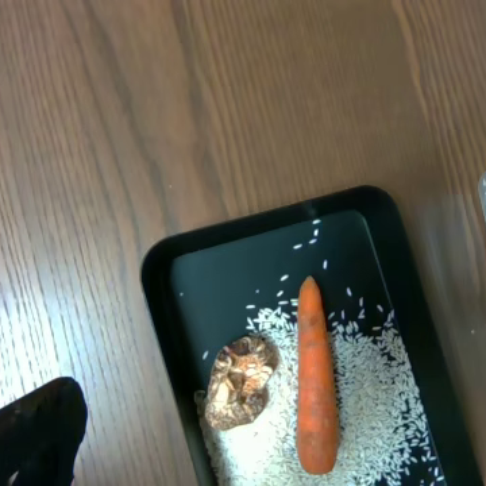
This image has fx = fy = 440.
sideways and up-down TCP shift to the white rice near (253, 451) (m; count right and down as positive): [-0.028, 0.199]
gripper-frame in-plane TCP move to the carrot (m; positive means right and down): [0.019, 0.164]
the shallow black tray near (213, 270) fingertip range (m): 0.236
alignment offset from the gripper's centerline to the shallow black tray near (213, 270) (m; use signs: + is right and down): [-0.058, 0.088]
